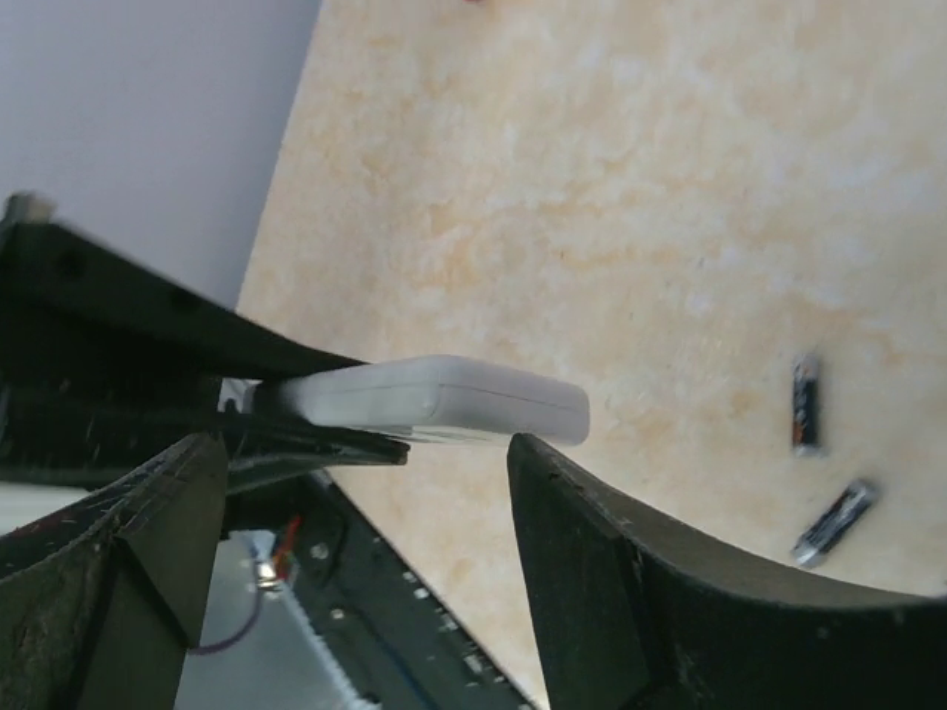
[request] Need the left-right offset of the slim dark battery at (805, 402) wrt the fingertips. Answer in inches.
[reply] right: 7.3
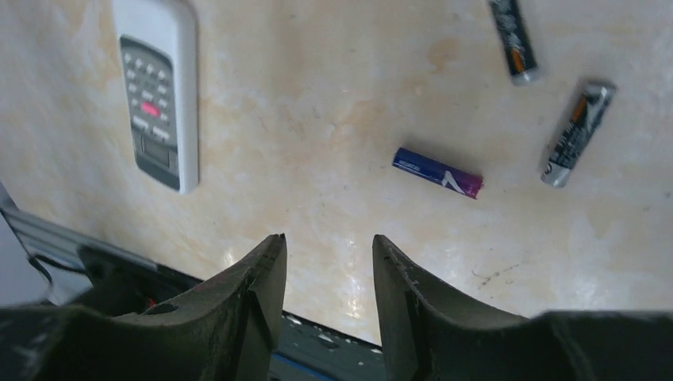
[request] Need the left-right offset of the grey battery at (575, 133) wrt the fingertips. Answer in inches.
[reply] right: 3.8
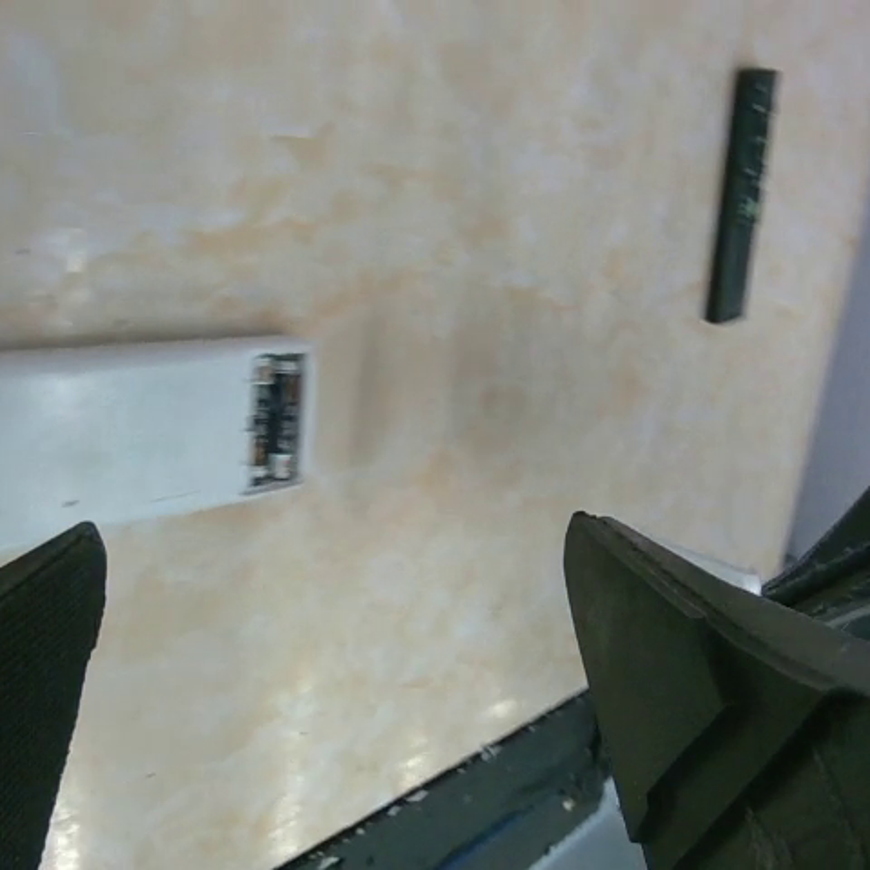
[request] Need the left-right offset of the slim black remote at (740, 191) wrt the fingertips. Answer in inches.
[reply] right: 9.5
